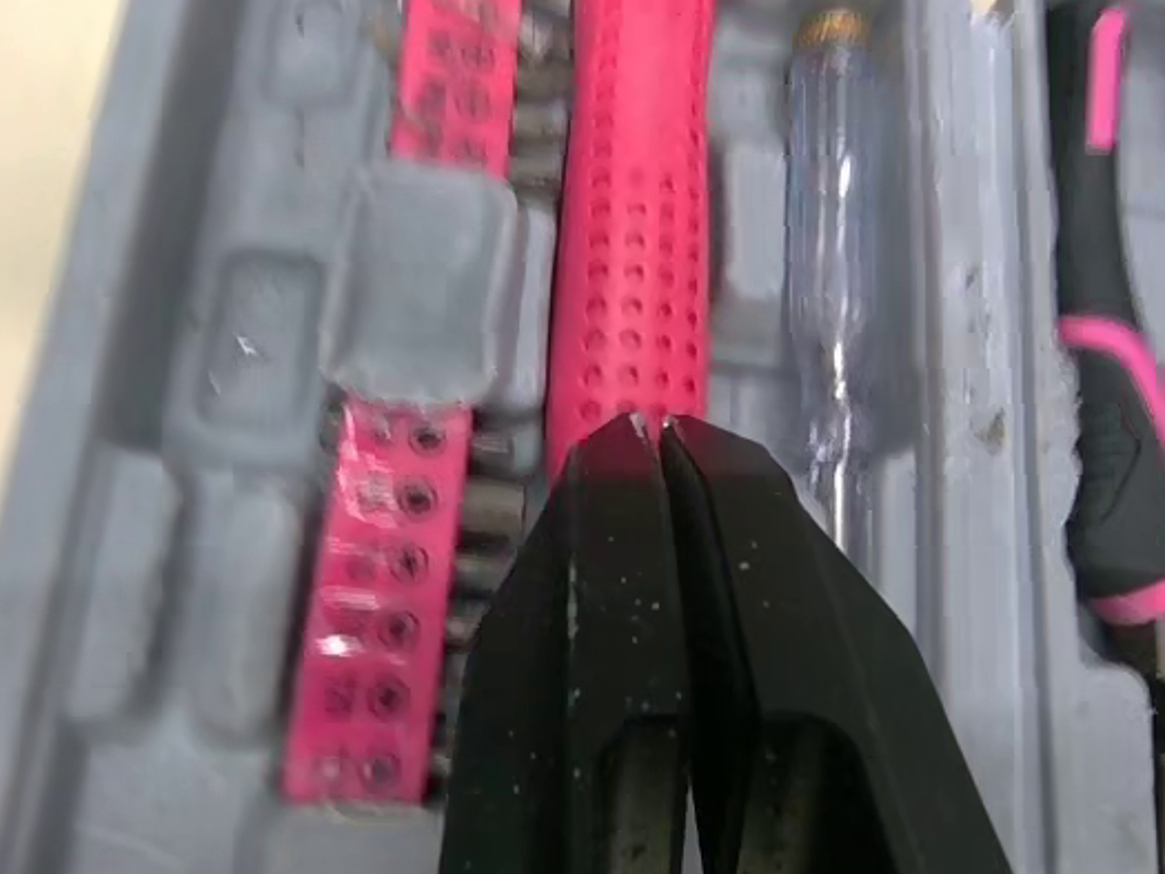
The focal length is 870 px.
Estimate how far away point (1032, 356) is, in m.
0.121
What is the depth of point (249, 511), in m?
0.104
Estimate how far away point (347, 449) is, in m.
0.105
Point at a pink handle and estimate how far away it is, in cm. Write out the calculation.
Position in the image: (640, 171)
Edges: (565, 189), (709, 196)
Size in pixels = √((709 - 565)² + (196 - 189)²) = 144 px
True size ≈ 2.1 cm
Depth = focal length · true size / size in pixels = 870 · 2.1 / 144 = 12.7 cm
